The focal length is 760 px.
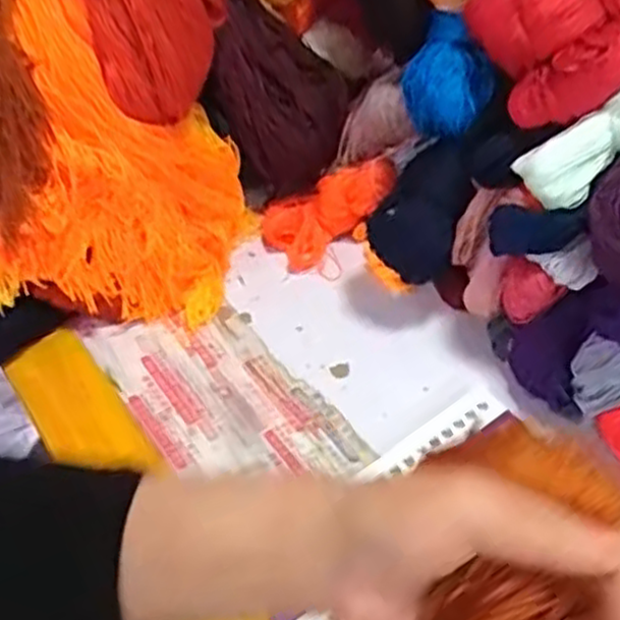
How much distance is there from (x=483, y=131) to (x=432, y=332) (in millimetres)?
177

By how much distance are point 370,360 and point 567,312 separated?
169mm

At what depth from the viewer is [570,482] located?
25.5 centimetres

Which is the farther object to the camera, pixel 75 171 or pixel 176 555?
pixel 75 171

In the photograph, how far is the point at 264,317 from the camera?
681 mm

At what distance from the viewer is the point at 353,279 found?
71.3cm

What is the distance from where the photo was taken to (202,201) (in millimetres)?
677

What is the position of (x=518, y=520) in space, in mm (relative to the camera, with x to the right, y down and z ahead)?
(68, 68, 242)

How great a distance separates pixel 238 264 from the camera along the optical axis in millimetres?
713

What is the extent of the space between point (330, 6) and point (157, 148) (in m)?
0.28

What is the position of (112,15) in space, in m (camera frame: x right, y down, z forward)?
(-0.147, -0.219, 0.595)

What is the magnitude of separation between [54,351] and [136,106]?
0.21m

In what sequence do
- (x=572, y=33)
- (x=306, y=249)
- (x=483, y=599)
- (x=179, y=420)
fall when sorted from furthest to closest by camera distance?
(x=306, y=249) > (x=179, y=420) > (x=572, y=33) > (x=483, y=599)

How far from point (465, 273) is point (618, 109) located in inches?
7.46

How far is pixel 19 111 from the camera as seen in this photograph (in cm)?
58.6

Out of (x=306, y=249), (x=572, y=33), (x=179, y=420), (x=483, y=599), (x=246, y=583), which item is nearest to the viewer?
(x=483, y=599)

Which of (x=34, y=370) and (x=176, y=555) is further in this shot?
(x=34, y=370)

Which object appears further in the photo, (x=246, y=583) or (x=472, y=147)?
(x=472, y=147)

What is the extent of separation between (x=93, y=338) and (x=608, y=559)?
1.710 feet

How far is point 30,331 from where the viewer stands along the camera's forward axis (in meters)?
0.66

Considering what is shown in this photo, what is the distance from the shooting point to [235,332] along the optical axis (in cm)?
66.8

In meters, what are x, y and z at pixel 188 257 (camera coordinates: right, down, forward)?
(-0.105, -0.046, 0.676)

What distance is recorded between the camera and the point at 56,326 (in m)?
0.67
